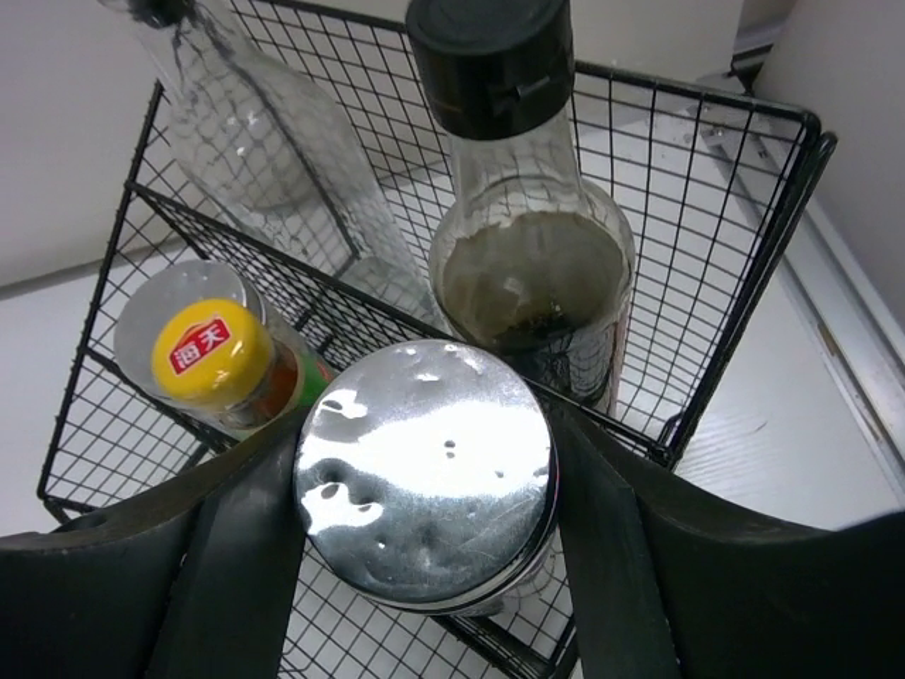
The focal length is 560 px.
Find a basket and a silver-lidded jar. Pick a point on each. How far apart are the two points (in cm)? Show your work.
Basket: at (118, 425), depth ≈ 42.9 cm
Silver-lidded jar: at (429, 474), depth ≈ 11.8 cm
Difference across the image ≈ 25.8 cm
Depth difference = 42.9 - 11.8 = 31.1 cm
Distance = √(difference across the image² + depth difference²) = √(25.8² + 31.1²) = 40.4 cm
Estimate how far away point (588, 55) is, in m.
0.45
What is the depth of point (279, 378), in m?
0.17
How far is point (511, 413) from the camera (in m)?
0.12
